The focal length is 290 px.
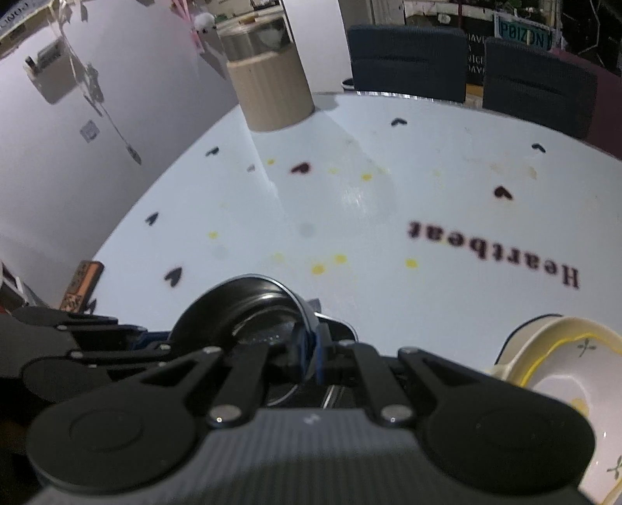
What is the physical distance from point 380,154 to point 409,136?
0.073m

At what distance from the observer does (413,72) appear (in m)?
0.705

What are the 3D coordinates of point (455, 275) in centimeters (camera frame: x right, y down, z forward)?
(14.9, 1.1, 27.9)

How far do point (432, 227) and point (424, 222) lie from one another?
0.46 inches

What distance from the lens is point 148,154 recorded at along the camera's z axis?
88.1 cm

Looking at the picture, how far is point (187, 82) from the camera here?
870 millimetres

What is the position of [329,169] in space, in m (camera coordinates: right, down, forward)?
(0.023, -0.141, 0.415)

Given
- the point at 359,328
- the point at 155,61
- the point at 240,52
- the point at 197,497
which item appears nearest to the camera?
the point at 197,497

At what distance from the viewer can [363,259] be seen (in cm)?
31.6

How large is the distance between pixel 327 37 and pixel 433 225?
206.1cm

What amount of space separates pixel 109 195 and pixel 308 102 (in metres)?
0.783

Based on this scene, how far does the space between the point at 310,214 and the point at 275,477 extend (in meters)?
0.348

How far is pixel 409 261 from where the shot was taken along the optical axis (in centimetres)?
30.2

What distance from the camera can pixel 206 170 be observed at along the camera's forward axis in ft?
1.630

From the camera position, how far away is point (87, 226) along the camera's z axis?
779mm

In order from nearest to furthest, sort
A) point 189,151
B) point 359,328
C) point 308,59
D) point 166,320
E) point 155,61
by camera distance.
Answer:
1. point 359,328
2. point 166,320
3. point 189,151
4. point 155,61
5. point 308,59

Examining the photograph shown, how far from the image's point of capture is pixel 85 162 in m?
0.691

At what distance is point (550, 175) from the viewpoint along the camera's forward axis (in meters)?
0.322

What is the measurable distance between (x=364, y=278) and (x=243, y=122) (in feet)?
1.587

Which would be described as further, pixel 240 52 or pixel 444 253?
pixel 240 52

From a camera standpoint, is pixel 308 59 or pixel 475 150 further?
pixel 308 59

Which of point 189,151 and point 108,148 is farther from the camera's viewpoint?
point 108,148

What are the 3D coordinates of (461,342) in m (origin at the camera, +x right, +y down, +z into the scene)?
(0.138, 0.073, 0.240)
